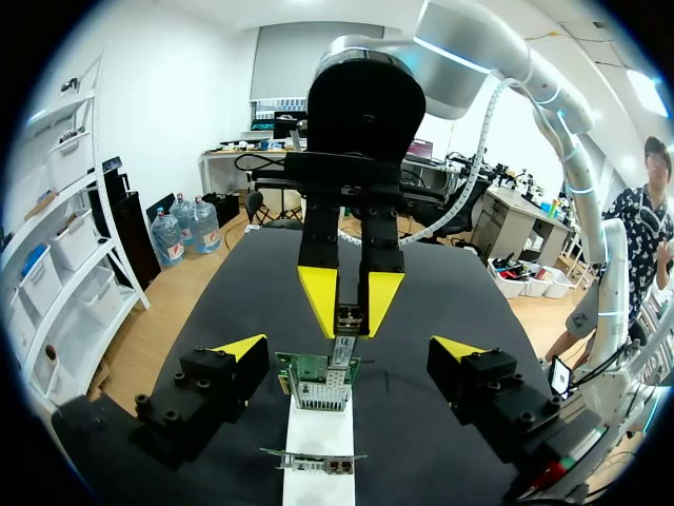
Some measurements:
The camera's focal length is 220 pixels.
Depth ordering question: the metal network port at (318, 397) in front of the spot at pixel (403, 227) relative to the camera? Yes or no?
Yes
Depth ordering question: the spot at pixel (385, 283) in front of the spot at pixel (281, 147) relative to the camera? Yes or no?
Yes
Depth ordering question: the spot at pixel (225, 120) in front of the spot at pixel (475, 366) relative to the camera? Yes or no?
No
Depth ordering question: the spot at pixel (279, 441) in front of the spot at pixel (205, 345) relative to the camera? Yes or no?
Yes
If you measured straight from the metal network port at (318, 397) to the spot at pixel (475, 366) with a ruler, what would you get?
18.4 centimeters
